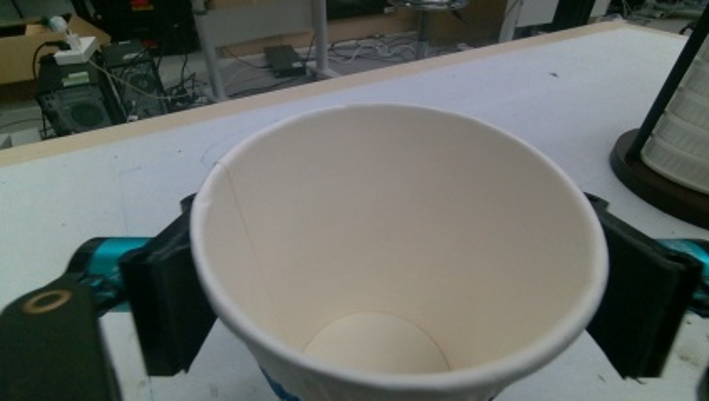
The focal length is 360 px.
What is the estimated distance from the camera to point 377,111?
9.8cm

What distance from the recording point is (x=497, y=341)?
86 millimetres

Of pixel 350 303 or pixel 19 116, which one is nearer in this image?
pixel 350 303

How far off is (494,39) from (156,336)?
9.567 feet

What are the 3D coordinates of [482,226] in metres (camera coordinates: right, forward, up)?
(0.034, 0.096, -0.007)

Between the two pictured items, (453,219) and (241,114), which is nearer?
(453,219)

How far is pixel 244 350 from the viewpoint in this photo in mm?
146

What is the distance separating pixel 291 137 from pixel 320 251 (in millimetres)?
37

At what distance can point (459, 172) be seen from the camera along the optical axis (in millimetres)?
98

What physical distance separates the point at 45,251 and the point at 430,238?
0.200 m

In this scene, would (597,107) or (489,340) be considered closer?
(489,340)

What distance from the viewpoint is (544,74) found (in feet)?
1.227

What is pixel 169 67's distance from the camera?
87.75 inches

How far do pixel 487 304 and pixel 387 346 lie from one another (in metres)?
0.047

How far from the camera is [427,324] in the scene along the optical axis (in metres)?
0.128

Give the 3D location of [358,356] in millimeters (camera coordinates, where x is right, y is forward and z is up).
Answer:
(1, 125, -54)

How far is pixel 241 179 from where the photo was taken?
0.084 metres

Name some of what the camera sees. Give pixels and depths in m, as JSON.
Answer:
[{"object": "cup", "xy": [393, 251], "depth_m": 0.118}]
